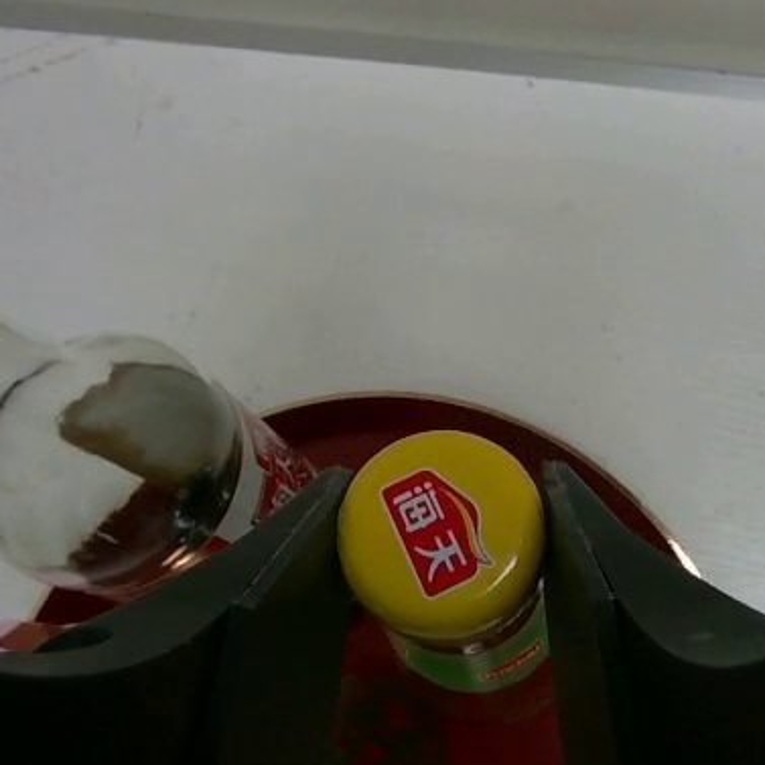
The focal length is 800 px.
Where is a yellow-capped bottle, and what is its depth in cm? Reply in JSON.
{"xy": [441, 516], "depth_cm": 11.8}
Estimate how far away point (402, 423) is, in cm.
35.5
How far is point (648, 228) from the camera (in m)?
0.39
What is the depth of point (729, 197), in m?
0.39
